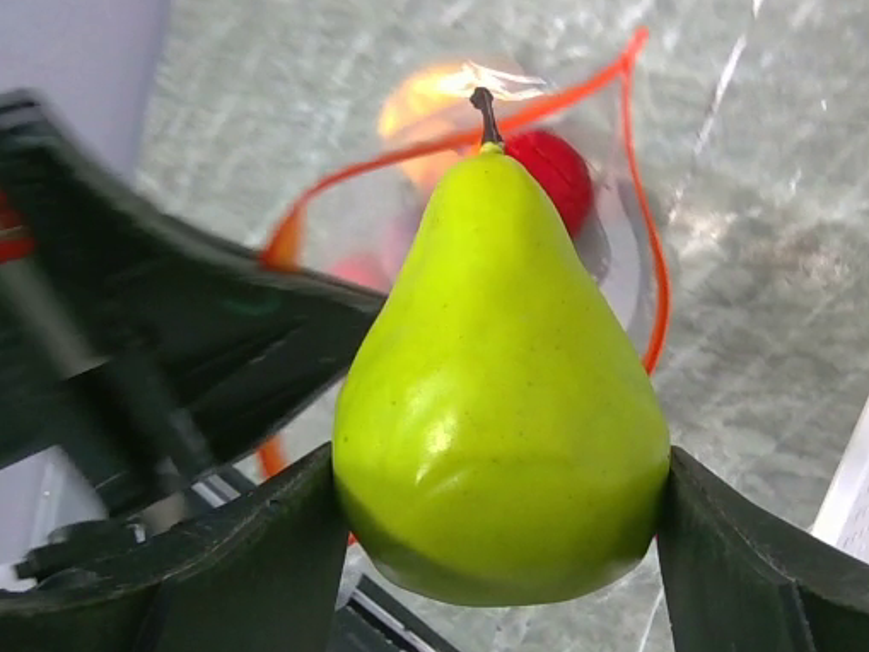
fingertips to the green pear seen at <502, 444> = 0.042 meters
